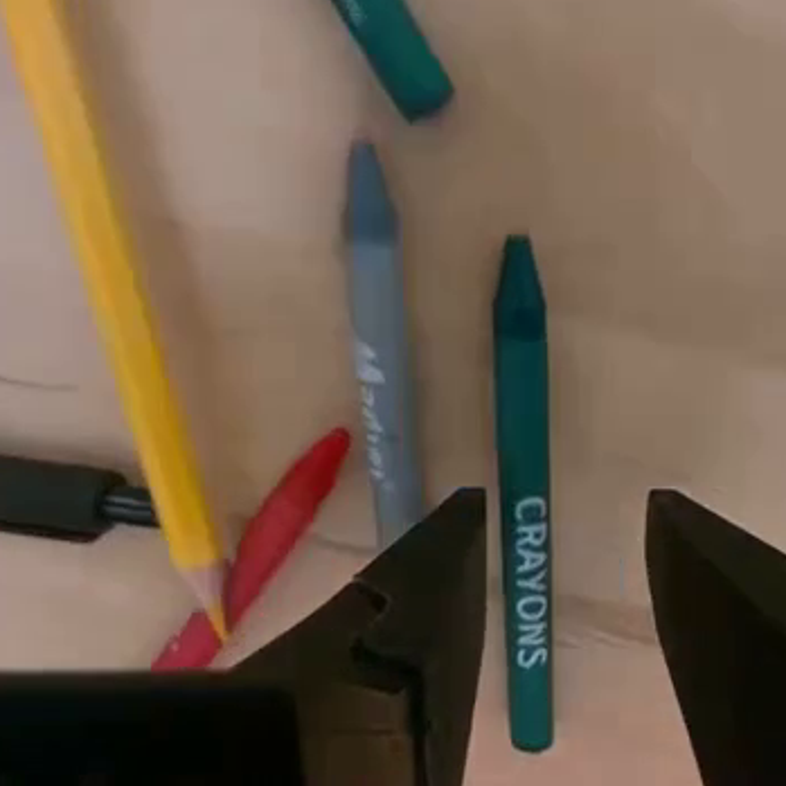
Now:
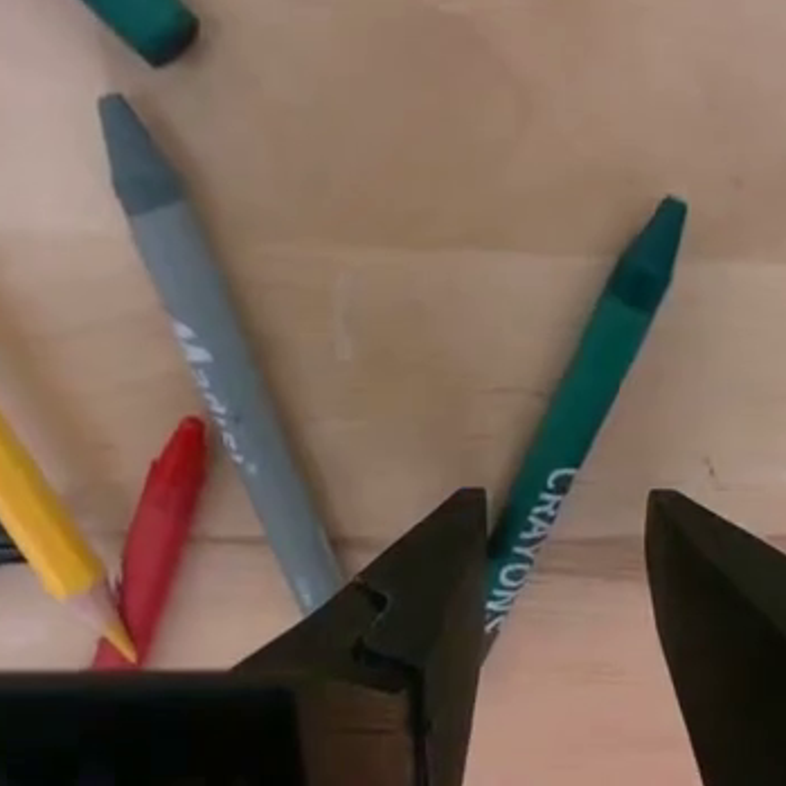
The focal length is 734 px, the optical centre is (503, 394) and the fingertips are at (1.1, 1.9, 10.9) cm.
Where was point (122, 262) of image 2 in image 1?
[325, 277]
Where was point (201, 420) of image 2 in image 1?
[350, 432]
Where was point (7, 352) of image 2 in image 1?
[193, 335]
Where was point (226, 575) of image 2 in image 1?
[326, 576]
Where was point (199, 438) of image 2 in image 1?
[342, 448]
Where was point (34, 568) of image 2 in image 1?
[166, 535]
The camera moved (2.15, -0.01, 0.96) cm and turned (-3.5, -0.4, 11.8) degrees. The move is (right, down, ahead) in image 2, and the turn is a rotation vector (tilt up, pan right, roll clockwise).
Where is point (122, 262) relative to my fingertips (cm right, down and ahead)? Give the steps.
In image 1: (325, 277)
Lens distortion: small
Without the rotation = (325, 277) rotated by (3.5, 0.4, -11.8) degrees = (304, 270)
Shift in x = 304 - 122 = 182 px
Pixels from centre = 304 - 503 = -199 px
Depth = (focal length * move right - pixels from centre * move ahead) / shift = (734 * 2.15 - (-199) * 0.96) / 182 = (1578.1 - (-191.04)) / 182 = 1769.14 / 182 = 9.7 cm
Right of the camera = (x - centre x) * depth / focal length = (122 - 503) * 9.7 / 734 = -5.0 cm
Down from the camera = (y - centre y) * depth / focal length = (262 - 394) * 9.7 / 734 = -1.7 cm
Offset = (right, down, depth) - fingertips = (-5.0, -1.7, 9.7) - (1.1, 1.9, 10.9) = (-6.1, -3.6, -1.2) cm
Between the fingers? no
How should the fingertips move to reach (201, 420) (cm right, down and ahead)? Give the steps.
In image 1: (350, 432)
Lens distortion: small
Without the rotation = (350, 432) rotated by (3.5, 0.4, -11.8) degrees = (362, 417)
Shift in x = 362 - 201 = 161 px
Pixels from centre = 362 - 503 = -141 px
Depth = (focal length * move right - pixels from centre * move ahead) / shift = (734 * 2.15 - (-141) * 0.96) / 161 = (1578.1 - (-135.36)) / 161 = 1713.46 / 161 = 10.6 cm
Right of the camera = (x - centre x) * depth / focal length = (201 - 503) * 10.6 / 734 = -4.4 cm
Down from the camera = (y - centre y) * depth / focal length = (420 - 394) * 10.6 / 734 = 0.4 cm
Offset = (right, down, depth) - fingertips = (-4.4, 0.4, 10.6) - (1.1, 1.9, 10.9) = (-5.5, -1.5, -0.3) cm
Between the fingers? no
